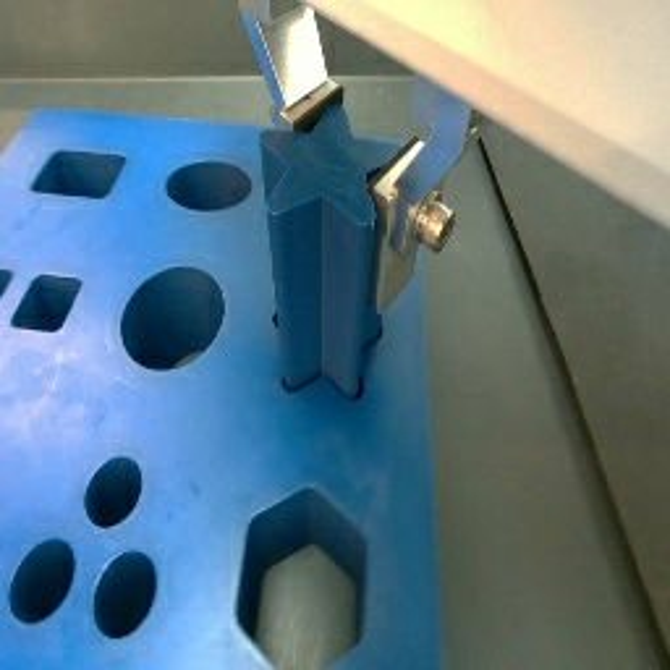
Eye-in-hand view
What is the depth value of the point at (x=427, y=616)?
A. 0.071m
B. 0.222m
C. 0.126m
C
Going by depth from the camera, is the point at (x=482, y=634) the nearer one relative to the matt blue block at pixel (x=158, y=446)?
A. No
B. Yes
A
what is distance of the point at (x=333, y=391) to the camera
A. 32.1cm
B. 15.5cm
B
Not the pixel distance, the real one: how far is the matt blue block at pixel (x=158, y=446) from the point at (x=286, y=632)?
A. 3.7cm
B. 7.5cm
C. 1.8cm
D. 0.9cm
B
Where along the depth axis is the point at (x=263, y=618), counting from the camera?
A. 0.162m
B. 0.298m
A
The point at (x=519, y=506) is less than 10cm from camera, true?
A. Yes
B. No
B
